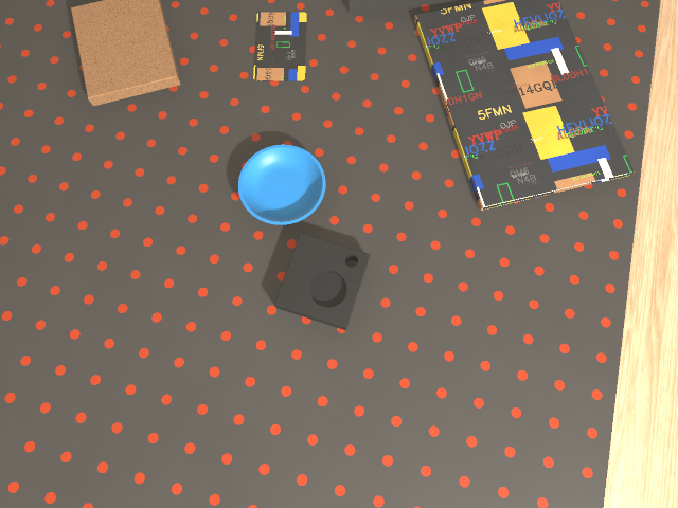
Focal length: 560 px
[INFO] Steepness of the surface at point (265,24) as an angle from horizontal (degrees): 0
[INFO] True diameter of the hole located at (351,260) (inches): 0.5
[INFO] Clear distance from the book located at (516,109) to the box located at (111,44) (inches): 10.1
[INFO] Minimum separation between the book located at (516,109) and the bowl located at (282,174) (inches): 5.5
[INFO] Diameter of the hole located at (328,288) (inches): 1.3
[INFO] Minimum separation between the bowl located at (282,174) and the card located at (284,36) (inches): 3.3
